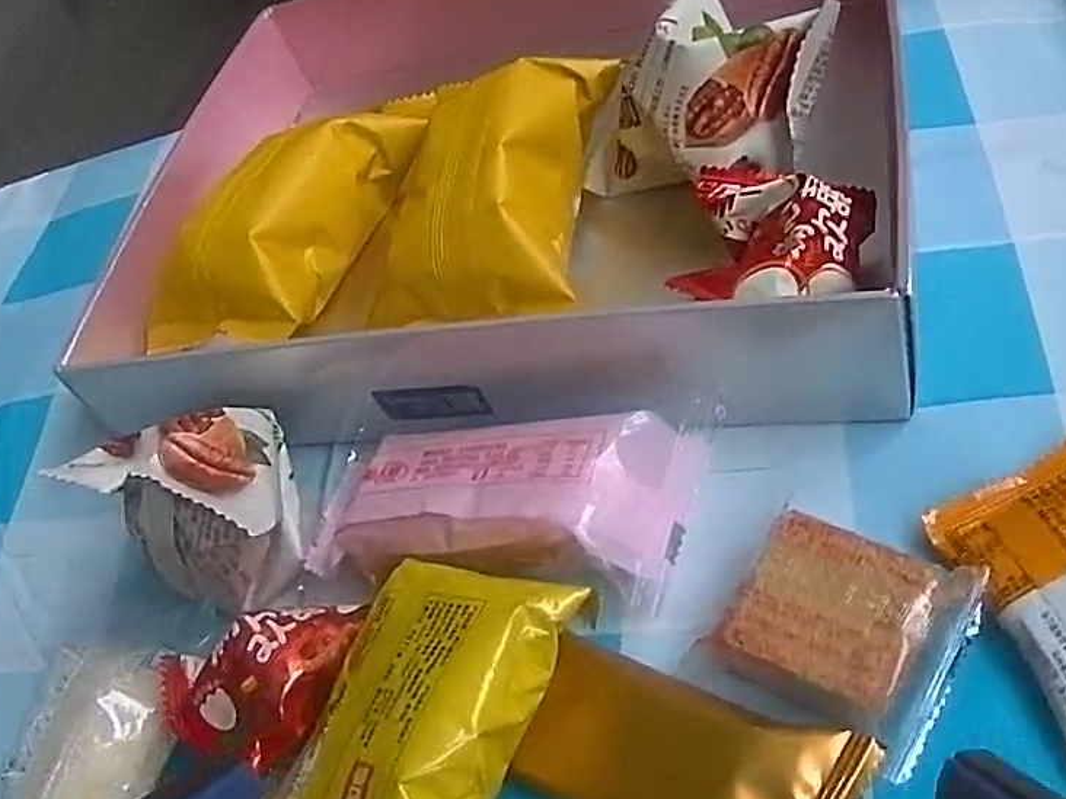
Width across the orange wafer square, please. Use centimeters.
About 4.8 centimetres.
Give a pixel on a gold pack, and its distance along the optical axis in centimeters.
x=696, y=776, 21.6 centimetres
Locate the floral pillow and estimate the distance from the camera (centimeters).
Not in frame.
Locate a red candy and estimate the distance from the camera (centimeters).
x=267, y=689, 24.3 centimetres
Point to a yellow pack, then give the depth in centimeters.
x=420, y=732, 21.5 centimetres
